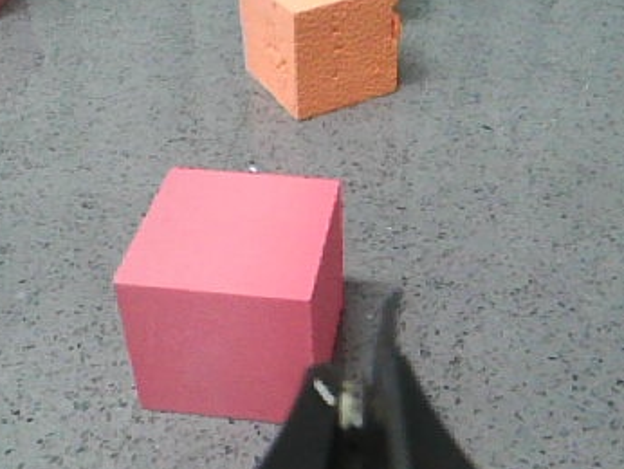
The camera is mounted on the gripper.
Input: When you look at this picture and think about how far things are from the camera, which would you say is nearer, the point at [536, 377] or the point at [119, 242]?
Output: That's the point at [536, 377].
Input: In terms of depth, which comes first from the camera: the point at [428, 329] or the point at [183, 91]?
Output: That would be the point at [428, 329].
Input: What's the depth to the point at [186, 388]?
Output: Roughly 0.299 m.
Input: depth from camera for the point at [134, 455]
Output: 0.298 m.
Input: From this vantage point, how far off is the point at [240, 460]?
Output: I'd say 0.294 m.
